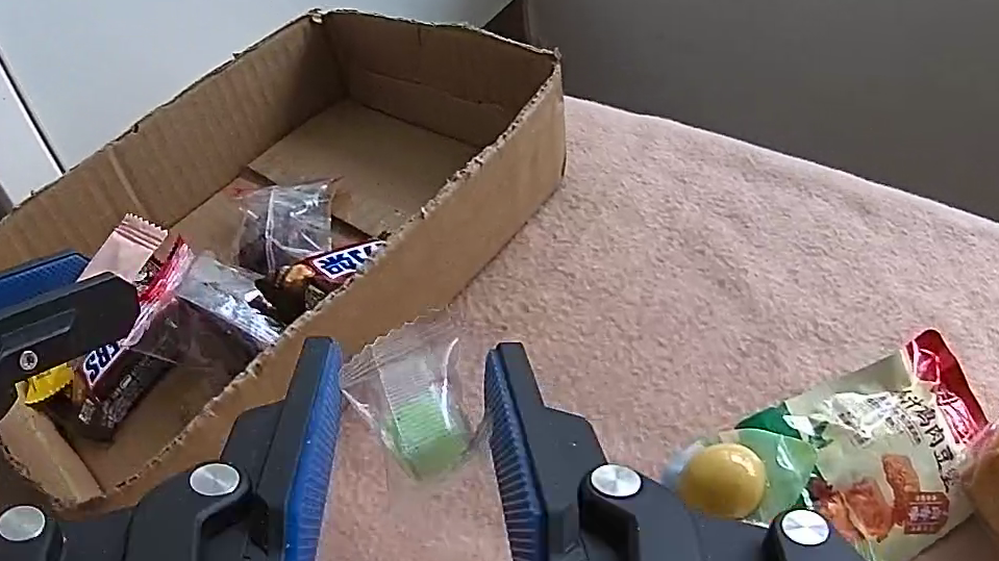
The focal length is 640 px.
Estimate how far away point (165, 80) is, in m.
0.401
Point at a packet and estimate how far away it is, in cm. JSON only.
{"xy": [283, 221], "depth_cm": 26.7}
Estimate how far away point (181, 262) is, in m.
0.237
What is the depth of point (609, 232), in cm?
26.5
